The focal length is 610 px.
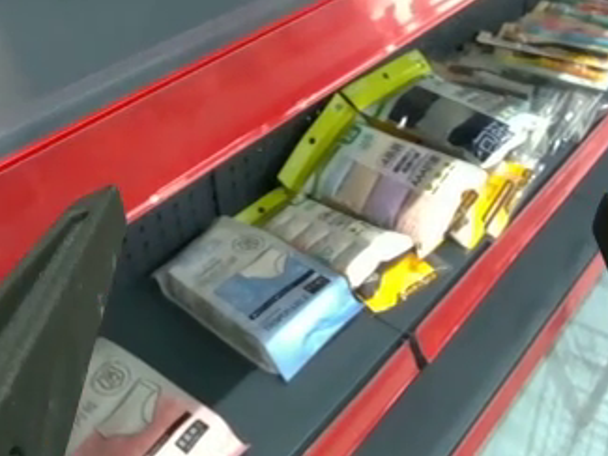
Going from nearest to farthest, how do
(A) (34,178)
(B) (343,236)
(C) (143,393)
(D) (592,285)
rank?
(A) (34,178) → (C) (143,393) → (B) (343,236) → (D) (592,285)

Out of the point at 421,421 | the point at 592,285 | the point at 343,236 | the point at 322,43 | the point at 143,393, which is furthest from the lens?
the point at 592,285

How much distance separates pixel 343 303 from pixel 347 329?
0.03 m

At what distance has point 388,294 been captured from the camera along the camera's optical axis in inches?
27.10

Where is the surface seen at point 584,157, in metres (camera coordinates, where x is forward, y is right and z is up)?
(0.896, 0.413, 0.103)

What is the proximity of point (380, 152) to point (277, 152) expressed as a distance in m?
0.15

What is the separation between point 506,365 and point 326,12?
35.50 inches

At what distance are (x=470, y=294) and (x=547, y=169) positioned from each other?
0.828 feet

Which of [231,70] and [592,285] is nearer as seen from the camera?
[231,70]

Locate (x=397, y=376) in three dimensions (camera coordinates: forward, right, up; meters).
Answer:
(0.643, 0.098, -0.157)

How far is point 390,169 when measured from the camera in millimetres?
756

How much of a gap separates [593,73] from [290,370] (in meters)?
0.74

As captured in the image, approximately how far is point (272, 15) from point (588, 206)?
4.037ft

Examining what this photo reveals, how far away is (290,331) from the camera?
2.002ft

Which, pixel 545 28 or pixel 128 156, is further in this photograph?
pixel 545 28

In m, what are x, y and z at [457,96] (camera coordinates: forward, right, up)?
(0.807, 0.202, 0.173)

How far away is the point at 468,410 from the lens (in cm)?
99.4

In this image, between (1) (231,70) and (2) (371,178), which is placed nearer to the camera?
(1) (231,70)

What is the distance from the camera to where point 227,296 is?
2.112 ft

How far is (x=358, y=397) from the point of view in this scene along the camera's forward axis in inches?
23.96

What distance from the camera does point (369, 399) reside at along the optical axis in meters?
0.62

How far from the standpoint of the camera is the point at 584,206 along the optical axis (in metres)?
1.32

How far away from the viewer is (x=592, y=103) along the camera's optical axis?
3.076 feet
